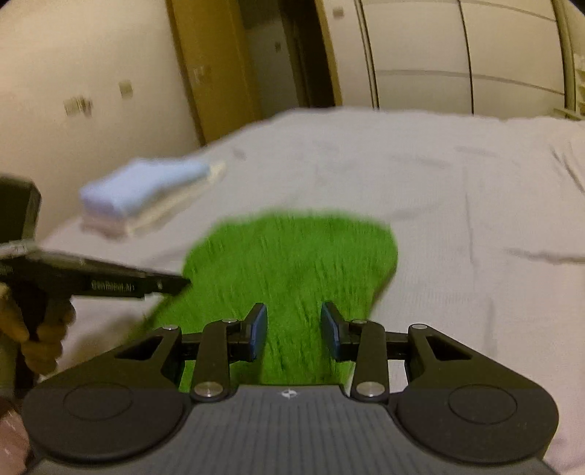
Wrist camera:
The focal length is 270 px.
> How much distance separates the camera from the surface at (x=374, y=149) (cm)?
approx. 60.3 cm
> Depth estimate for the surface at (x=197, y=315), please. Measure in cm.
approx. 19.8 cm
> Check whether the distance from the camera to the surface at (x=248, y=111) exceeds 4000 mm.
no
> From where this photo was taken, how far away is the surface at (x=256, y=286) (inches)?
approx. 8.9 in
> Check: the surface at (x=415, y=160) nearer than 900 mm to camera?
yes
